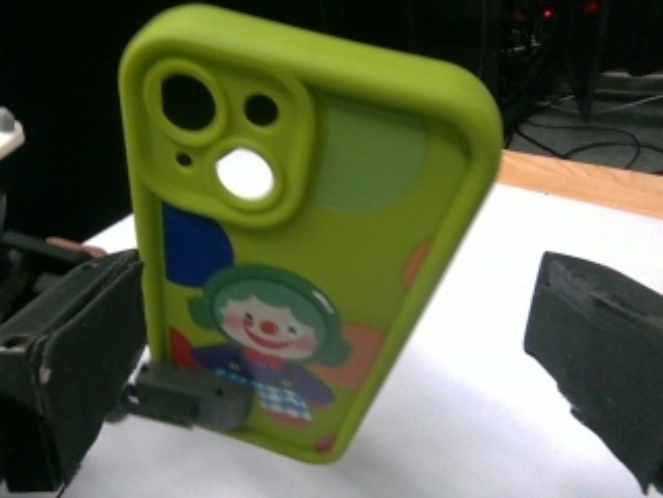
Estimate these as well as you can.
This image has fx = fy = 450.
1. camera distance: point (481, 40) less than point (303, 430)?
no
2. Tell me the distance between the camera and the case near (305, 239). Reply in plain English. Write "null" for anything that's not in the picture.
As far as I can tell, the case near (305, 239) is 10.5 centimetres from the camera.
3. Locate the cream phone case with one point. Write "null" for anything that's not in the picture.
null
